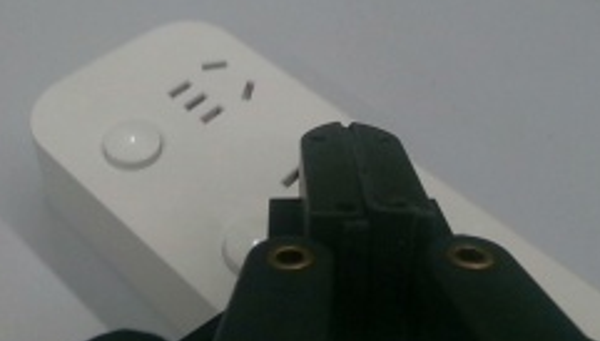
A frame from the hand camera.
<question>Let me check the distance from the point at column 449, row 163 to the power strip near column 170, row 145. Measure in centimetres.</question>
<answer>10.5</answer>
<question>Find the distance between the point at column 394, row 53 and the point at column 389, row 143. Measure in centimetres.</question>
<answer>14.4</answer>
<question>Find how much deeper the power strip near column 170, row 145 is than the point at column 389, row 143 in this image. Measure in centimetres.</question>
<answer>4.7</answer>
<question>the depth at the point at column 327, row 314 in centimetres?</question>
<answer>6.2</answer>
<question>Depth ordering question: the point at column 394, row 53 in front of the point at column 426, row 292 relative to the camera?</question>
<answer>No.</answer>
